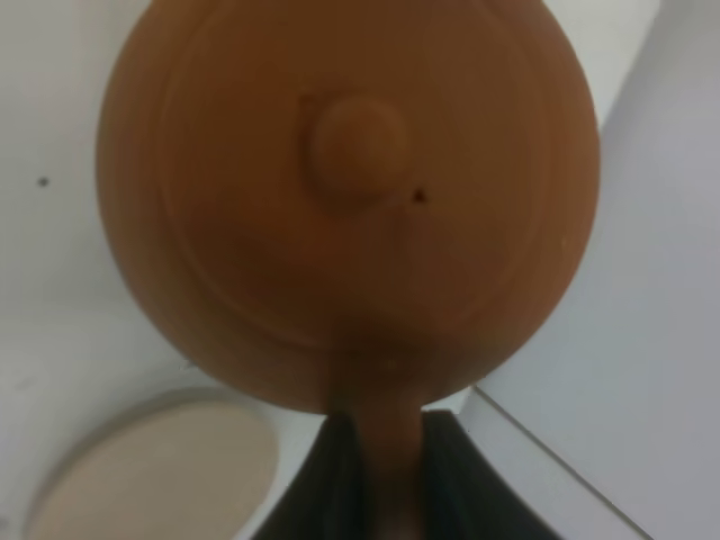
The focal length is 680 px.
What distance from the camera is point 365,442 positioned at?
0.342ft

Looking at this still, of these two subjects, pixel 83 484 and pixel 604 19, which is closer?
pixel 83 484

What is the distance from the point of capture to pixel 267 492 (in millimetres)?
330

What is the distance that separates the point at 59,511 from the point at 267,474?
0.10m

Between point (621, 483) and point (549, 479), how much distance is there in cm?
4.4

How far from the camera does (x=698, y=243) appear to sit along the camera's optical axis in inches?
14.74

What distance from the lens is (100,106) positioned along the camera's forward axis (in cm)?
19.2

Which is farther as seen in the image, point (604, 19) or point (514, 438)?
point (514, 438)

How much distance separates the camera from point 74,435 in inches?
9.55

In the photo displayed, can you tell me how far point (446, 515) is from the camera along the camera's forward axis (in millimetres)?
88

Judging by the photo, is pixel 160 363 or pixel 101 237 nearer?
pixel 101 237

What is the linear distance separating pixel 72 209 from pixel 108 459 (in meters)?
0.10

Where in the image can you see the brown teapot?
(349,191)

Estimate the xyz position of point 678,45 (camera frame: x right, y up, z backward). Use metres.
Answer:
(0.176, 0.125, -0.375)

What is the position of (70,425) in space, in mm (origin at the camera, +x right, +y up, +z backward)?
(-100, -53, -239)

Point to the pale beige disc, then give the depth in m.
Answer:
(158,473), 0.277 m

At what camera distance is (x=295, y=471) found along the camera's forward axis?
0.34m

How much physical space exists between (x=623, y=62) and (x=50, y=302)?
299 mm

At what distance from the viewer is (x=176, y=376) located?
26.0 centimetres
